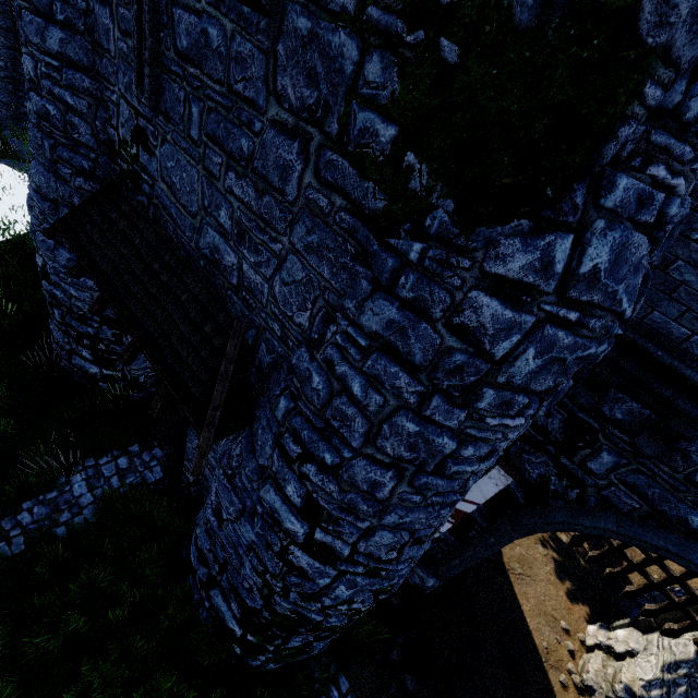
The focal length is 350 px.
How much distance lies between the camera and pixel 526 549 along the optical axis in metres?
12.1

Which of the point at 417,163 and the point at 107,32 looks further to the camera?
the point at 107,32

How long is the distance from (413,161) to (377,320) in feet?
4.45

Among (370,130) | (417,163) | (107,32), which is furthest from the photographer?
(107,32)

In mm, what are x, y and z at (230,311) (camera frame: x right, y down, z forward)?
(-1705, -542, 5027)

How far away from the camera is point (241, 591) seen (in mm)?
6270

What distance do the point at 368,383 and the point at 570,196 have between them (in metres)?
2.28

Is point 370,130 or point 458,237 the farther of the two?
point 370,130

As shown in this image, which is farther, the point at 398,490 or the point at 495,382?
the point at 398,490

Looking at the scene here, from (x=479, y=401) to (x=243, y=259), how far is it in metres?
3.53

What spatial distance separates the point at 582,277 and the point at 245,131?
3.80 m

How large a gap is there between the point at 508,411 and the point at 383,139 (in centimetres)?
263

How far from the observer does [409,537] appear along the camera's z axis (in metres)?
4.54

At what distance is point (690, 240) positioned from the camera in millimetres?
3854

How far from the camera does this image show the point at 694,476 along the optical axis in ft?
15.8

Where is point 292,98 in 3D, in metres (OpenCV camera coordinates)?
(-0.55, -2.46, 3.43)

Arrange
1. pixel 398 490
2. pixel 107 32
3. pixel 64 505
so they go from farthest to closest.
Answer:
pixel 64 505 → pixel 107 32 → pixel 398 490

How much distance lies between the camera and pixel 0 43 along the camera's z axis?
18.3 metres

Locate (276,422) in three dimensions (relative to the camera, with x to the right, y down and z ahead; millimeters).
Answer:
(-985, 999, 4738)

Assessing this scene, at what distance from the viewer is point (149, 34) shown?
4578 mm

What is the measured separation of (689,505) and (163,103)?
944 cm

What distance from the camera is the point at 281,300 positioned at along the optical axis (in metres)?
4.46

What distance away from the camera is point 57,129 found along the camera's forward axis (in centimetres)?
674
